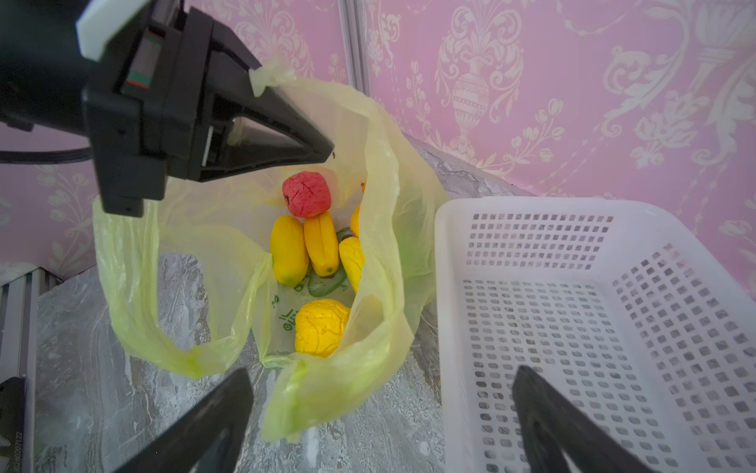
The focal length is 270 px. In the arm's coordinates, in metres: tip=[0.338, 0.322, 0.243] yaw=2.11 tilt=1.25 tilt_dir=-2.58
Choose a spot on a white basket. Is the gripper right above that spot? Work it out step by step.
White basket: pixel (532, 205)
Where the gripper would land: (391, 464)
Offset right in the picture ≈ 0.183 m
Offset up in the picture ≈ 0.217 m
Picture right, in the arm's axes = (cos(yaw), sin(yaw)) = (cos(2.11), sin(2.11)) = (-0.513, 0.858)
Picture up, in the arm's axes = (-sin(yaw), cos(yaw)) = (-0.858, -0.513)
Move = offset right × picture right + offset up × picture up = 0.183 × (-0.513, 0.858) + 0.217 × (-0.858, -0.513) = (-0.280, 0.046) m
Target = tip + move = (0.338, 0.322) + (-0.280, 0.046) = (0.058, 0.368) m
Distance to move = √((-0.280)² + 0.046²) = 0.284 m
Lined up (within 0.02 m)? 0.284 ≥ 0.02, so no
